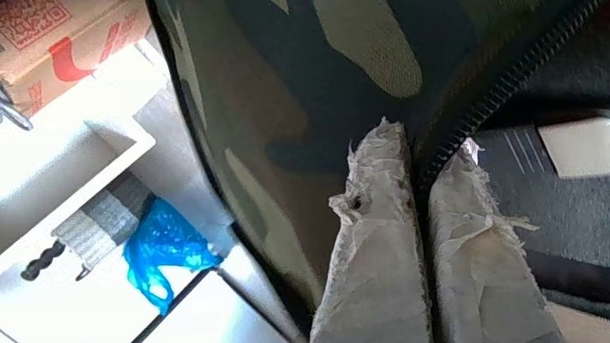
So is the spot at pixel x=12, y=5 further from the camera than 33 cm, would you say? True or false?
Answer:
True
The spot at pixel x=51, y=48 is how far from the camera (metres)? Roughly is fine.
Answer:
The depth is 0.56 m.
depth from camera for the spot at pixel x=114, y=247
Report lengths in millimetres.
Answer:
I'd say 2085 mm.
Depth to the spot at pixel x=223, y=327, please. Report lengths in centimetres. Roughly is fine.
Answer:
Approximately 240 cm.
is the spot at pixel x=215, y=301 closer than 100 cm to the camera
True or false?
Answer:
False
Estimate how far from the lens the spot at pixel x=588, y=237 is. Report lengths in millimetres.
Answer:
204 mm or so.
